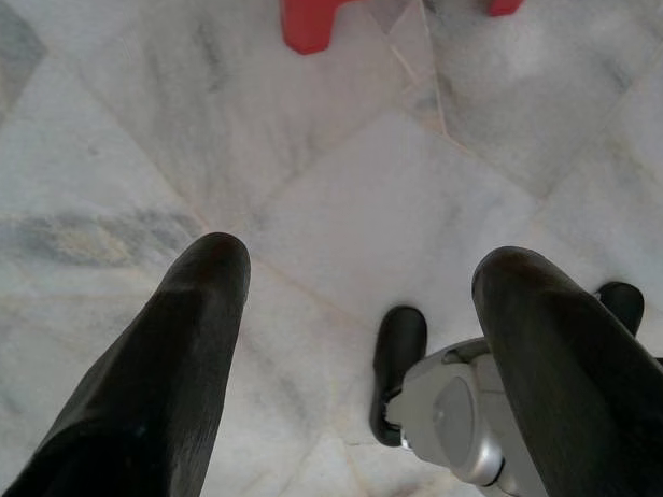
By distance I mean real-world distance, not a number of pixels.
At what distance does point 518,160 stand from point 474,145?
0.222ft

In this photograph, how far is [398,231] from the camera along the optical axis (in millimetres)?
623

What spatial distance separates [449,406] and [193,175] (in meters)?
0.478

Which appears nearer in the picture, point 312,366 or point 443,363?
point 443,363

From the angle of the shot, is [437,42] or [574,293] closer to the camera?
[574,293]

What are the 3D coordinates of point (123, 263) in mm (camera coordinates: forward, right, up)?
(626, -300, -21)

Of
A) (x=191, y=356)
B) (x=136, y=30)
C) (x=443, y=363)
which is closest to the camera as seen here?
(x=191, y=356)

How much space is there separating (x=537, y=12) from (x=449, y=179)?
272 mm

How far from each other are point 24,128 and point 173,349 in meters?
0.721

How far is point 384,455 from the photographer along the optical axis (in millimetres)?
633

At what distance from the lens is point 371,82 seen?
61.8cm

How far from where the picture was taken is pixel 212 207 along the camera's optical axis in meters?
0.623

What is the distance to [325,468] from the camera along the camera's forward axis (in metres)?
0.634

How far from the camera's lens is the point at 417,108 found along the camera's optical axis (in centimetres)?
62.0

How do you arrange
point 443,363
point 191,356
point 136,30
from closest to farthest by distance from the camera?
point 191,356 → point 443,363 → point 136,30

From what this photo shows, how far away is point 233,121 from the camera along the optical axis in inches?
24.38

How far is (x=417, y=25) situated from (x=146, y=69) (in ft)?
1.281

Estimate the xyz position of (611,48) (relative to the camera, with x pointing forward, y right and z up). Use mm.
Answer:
(622, 405, 288)

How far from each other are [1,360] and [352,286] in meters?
0.522

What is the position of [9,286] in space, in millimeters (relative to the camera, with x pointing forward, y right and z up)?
(628, -467, -55)

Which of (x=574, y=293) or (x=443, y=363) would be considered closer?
(x=574, y=293)

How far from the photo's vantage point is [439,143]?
62.1 cm

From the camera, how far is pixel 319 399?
63.1cm
